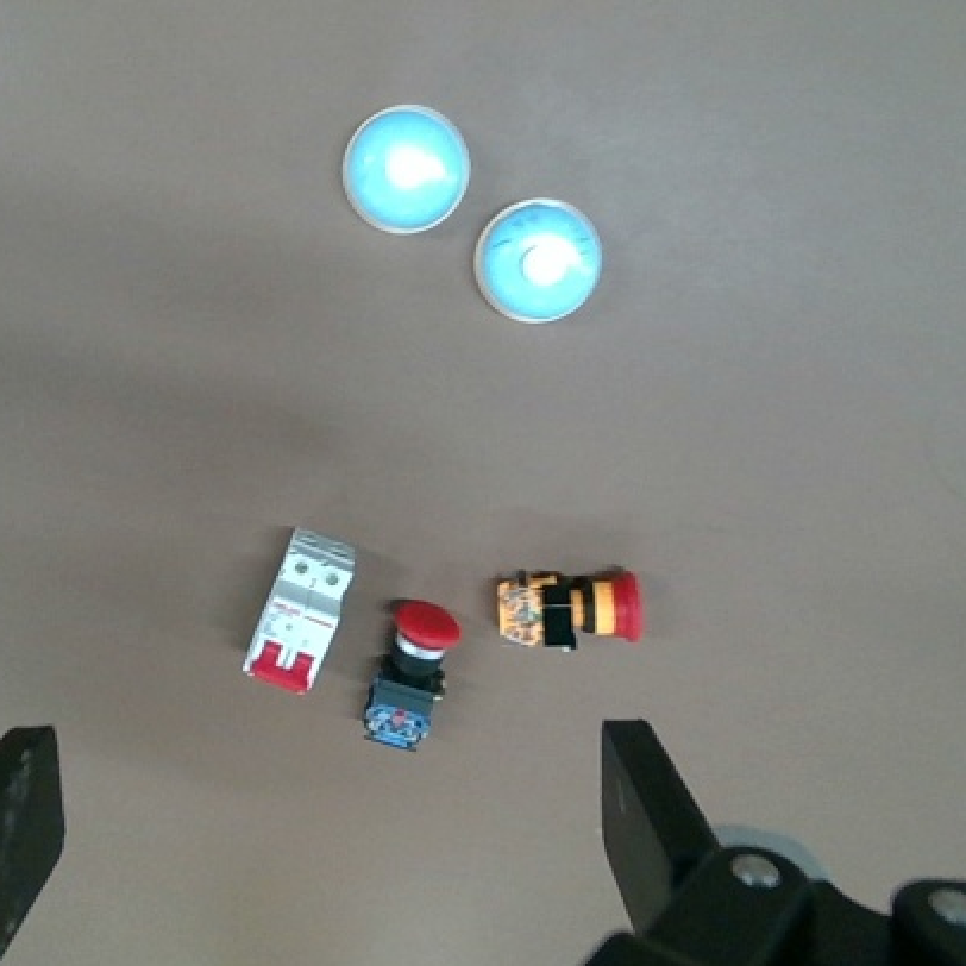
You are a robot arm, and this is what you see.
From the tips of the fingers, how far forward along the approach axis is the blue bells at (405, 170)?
296 mm
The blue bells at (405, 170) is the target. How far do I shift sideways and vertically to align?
21 mm right; 138 mm up
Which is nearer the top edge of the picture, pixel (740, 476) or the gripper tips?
pixel (740, 476)
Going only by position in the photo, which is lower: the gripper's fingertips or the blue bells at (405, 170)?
the gripper's fingertips
